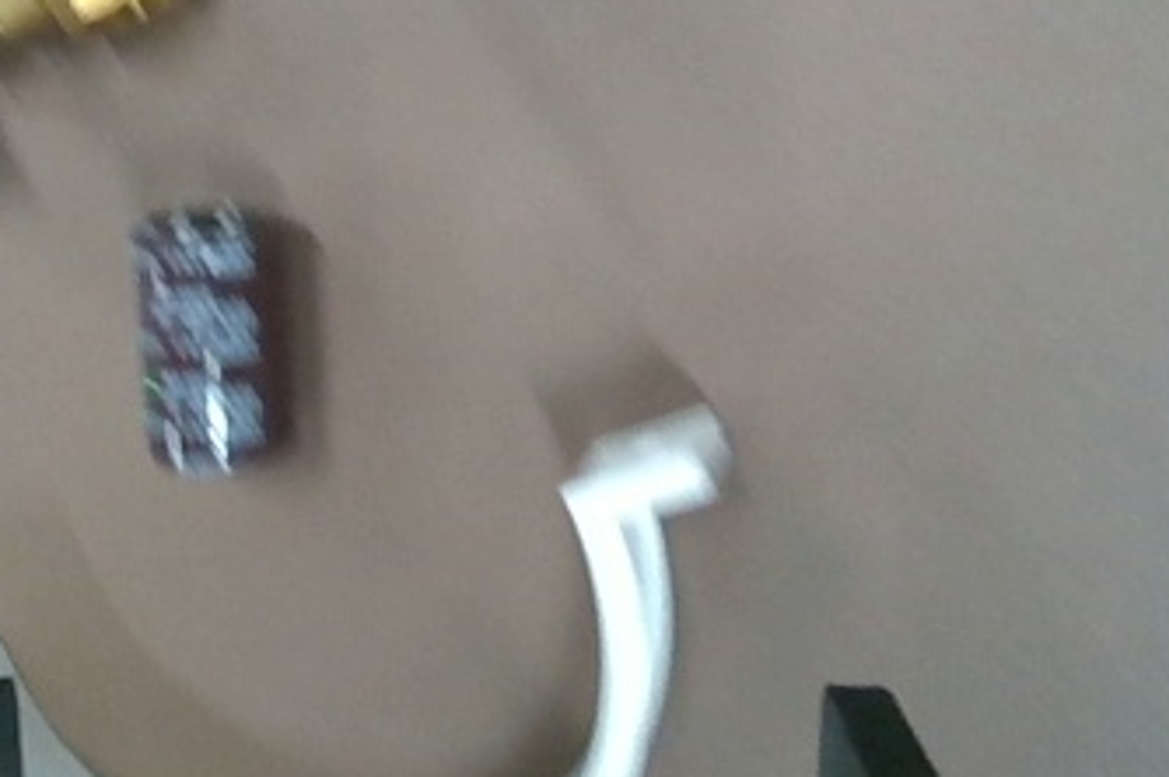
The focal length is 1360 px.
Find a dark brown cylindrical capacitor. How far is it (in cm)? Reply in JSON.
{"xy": [208, 264], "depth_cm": 25.1}
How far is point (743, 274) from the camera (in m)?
0.251
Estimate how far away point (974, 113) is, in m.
0.235
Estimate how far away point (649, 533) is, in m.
0.256
